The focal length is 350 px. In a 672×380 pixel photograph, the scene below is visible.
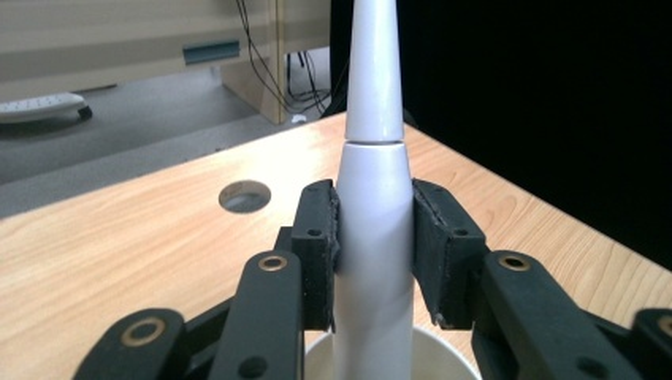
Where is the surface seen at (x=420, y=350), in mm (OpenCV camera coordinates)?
(34, 64, 137)

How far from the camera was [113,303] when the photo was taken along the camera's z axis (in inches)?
9.28

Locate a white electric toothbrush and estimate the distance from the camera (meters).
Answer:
(373, 260), 0.092 meters

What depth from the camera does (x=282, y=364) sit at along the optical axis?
0.154 ft

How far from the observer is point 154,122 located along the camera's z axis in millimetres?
1578

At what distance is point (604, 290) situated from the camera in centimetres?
27.6

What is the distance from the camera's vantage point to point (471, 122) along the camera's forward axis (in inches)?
33.37

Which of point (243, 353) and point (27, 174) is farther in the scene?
point (27, 174)

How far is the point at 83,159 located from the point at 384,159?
159.9 centimetres

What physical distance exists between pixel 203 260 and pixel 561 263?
0.983 feet

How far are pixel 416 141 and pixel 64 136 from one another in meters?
1.602

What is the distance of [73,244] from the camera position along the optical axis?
0.890ft

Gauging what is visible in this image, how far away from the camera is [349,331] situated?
96 millimetres

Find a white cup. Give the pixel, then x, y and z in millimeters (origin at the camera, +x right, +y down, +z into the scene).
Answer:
[444, 353], at (41, 62, 130)

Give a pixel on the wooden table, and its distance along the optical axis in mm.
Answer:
[119,238], 279 mm

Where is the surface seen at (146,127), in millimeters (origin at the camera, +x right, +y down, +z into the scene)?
(-854, -284, 1541)

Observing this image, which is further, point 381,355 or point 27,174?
point 27,174

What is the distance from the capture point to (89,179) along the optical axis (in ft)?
4.073

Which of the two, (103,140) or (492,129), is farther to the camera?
(103,140)

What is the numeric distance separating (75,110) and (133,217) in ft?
5.137
